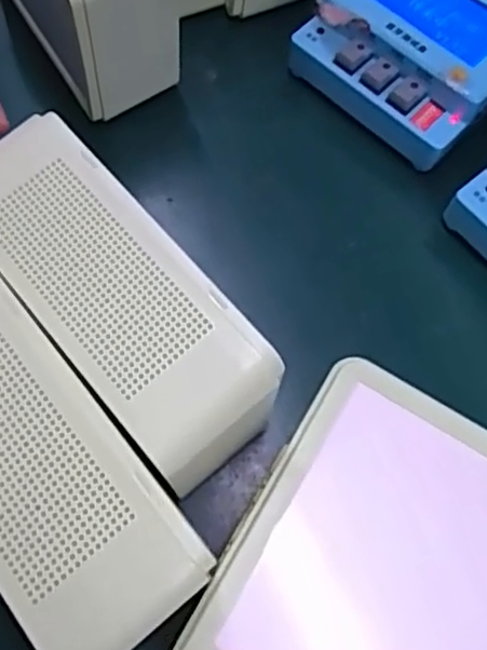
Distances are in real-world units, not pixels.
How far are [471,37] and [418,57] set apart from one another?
0.036 metres

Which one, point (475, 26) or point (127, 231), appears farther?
point (475, 26)

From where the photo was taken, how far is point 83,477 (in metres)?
0.228

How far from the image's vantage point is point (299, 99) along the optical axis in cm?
40.2

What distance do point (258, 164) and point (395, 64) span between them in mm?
89

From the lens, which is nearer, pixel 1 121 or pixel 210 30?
pixel 1 121

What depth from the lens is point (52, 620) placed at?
21.7 centimetres

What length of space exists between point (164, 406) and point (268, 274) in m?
0.157

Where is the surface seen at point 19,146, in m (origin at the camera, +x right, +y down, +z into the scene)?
(-0.085, -0.068, 0.263)

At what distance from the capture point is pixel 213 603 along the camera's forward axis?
26.6cm

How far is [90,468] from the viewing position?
22.9cm

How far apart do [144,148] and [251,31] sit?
10.1 centimetres

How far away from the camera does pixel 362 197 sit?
38.6 centimetres

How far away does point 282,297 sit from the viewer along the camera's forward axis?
0.376 metres

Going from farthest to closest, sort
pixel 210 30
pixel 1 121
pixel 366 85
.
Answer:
pixel 210 30, pixel 366 85, pixel 1 121

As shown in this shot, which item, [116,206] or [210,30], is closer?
[116,206]

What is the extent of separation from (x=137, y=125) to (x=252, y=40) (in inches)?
3.52

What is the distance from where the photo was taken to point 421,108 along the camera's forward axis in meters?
0.364

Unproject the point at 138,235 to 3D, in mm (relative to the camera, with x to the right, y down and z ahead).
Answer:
(-38, -32, 254)

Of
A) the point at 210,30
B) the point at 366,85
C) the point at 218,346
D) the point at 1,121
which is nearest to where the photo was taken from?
the point at 218,346

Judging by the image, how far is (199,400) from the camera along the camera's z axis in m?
0.237

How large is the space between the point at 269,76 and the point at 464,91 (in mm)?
111

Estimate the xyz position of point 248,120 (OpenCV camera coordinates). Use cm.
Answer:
(0.3, -11.5, 39.4)
